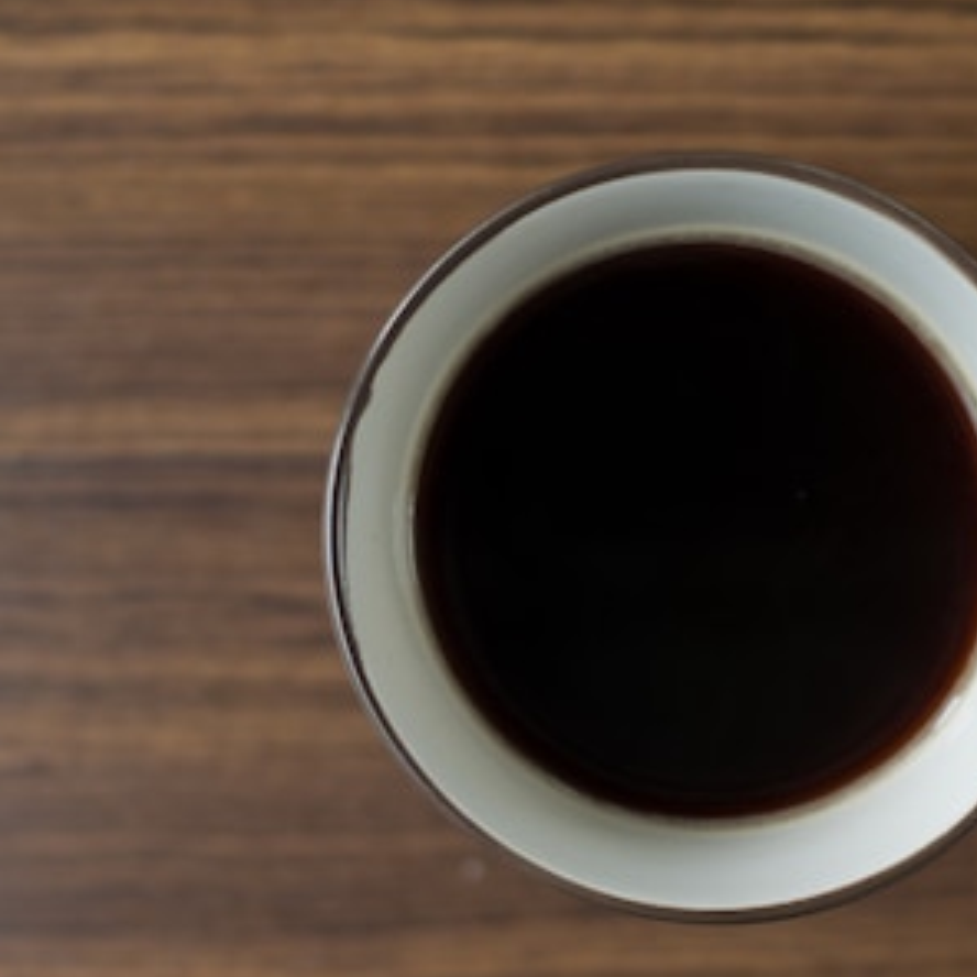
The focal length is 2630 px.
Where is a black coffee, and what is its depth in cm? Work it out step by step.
Position in the image: (707, 533)
Opposite edges: (450, 387), (958, 671)
Apparent span = √((958 - 450)² + (671 - 387)²) = 582 px
True span ≈ 7.2 cm
Distance = focal length · true span / apparent span = 2630 · 7.2 / 582 = 32.5 cm
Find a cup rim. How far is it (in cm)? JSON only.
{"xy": [760, 169], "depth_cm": 29.4}
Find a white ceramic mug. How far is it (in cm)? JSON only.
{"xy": [823, 823], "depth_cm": 31.5}
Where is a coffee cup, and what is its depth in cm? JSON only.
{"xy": [711, 539], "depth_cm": 32.6}
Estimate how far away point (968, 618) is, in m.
0.323
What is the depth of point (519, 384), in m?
0.319
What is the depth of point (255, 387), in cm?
34.6
